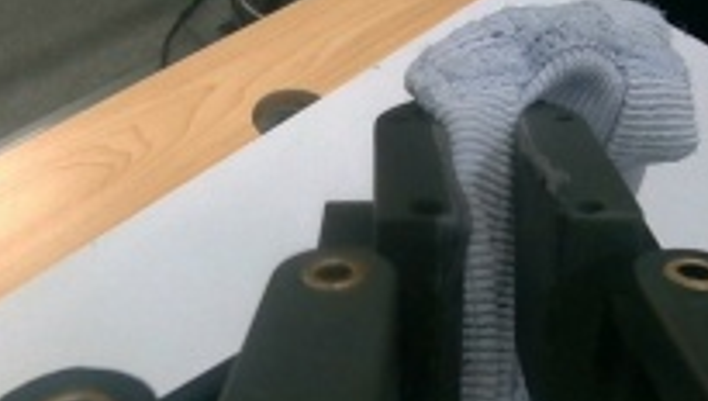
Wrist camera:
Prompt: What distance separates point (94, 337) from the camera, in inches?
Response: 13.0

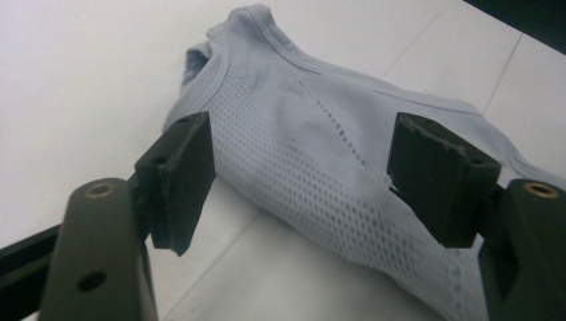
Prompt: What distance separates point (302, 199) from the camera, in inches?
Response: 6.2

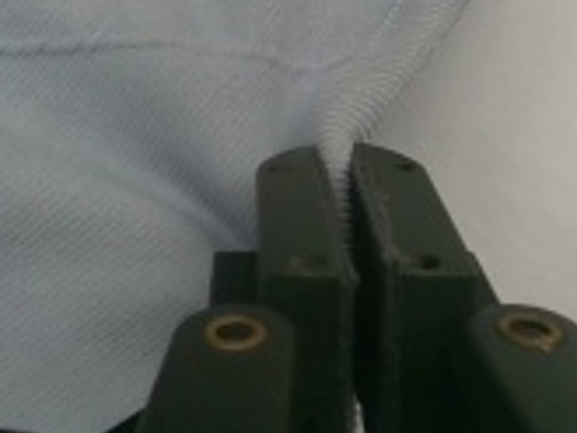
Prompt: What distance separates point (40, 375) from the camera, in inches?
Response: 4.0

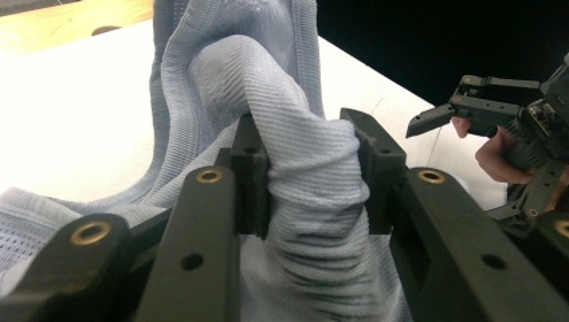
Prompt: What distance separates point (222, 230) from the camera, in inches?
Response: 2.5

